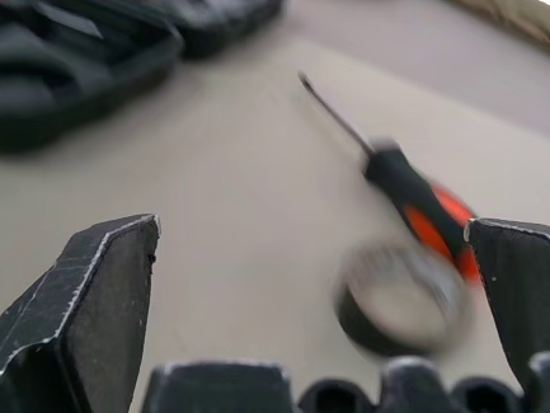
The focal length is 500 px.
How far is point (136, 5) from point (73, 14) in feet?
0.133

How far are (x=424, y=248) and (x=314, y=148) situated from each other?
86 millimetres

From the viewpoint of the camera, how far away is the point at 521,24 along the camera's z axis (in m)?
0.500

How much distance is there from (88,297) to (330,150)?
226 millimetres

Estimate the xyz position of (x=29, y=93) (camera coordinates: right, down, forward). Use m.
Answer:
(-0.120, -0.056, 0.249)

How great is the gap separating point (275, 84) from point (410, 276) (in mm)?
177

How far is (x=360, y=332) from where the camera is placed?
0.184m

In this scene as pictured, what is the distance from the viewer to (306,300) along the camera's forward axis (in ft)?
0.641

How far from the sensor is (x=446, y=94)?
37.2 centimetres

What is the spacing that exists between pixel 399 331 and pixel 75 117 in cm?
18.5

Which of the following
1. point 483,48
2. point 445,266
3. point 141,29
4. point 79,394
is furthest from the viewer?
point 483,48

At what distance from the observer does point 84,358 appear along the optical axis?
64 mm

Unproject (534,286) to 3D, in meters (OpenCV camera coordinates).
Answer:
(0.042, 0.013, 0.080)

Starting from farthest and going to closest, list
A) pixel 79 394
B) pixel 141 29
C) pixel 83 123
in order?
pixel 141 29 > pixel 83 123 > pixel 79 394

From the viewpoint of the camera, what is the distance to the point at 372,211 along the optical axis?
0.245m

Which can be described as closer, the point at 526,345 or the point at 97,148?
the point at 526,345

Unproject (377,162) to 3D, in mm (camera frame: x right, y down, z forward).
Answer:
(54, -24, 265)

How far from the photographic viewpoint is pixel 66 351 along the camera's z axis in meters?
0.060

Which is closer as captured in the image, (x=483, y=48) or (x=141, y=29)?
(x=141, y=29)

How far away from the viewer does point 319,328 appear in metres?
0.187

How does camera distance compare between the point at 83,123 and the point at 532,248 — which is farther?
the point at 83,123

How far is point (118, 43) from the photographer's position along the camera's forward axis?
304mm

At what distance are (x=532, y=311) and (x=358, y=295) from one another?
0.110 metres
